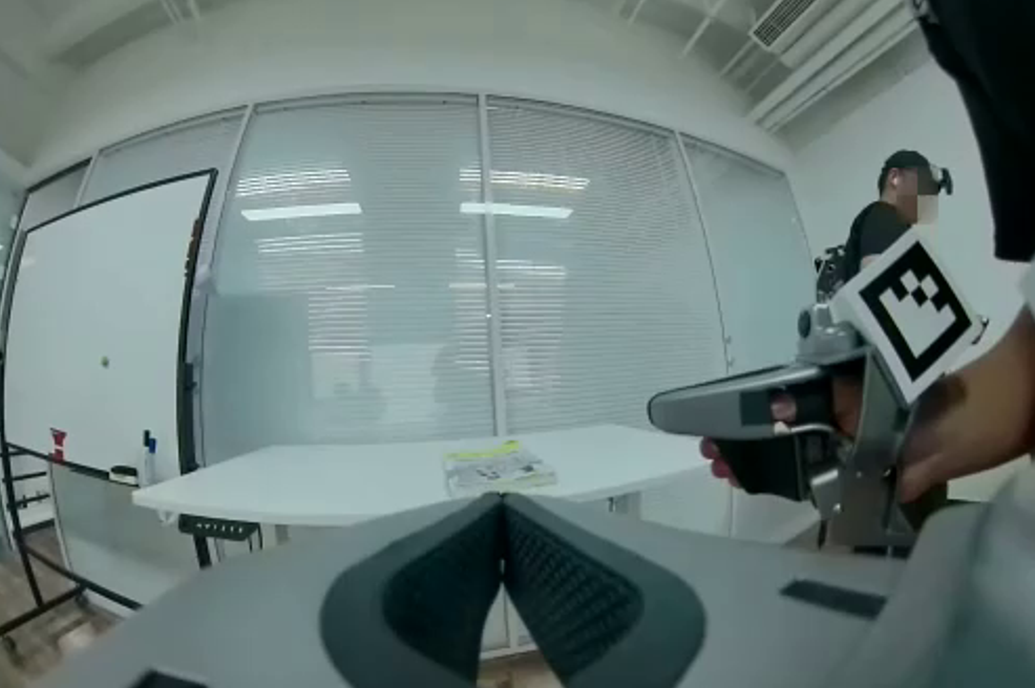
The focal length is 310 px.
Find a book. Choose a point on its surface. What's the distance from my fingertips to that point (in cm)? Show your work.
Where the fingertips would meet: pixel (516, 477), depth: about 11.0 cm
Book: pixel (498, 468), depth: about 58.8 cm
Ahead = object depth - fingertip depth = 58.8 - 11.0 = 47.8 cm
Right of the fingertips: about 0.0 cm
Down from the fingertips: about 21.3 cm
Distance = sqrt(ahead^2 + right^2 + down^2) = sqrt(47.8^2 + 0.0^2 + 21.3^2) = 52.3 cm
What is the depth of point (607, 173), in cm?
132.4
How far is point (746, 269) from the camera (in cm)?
141.5
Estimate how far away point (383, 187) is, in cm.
112.7
